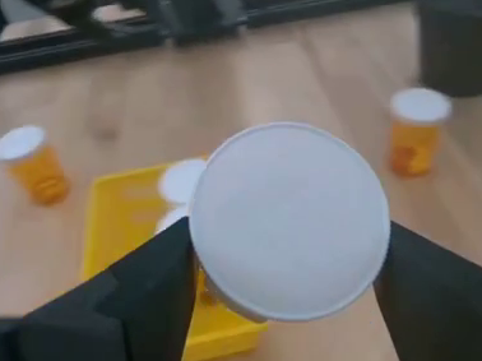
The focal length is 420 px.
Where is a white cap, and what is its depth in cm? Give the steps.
Location: (291, 206)
Edges: (190, 221), (389, 221)
Span in pixels = 389 − 190 = 199 px
True span ≈ 4.6 cm
Distance = focal length × true span / span in pixels = 420 × 4.6 / 199 = 9.7 cm
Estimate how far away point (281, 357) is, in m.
0.271
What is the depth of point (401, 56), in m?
0.514
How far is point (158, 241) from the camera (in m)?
0.089
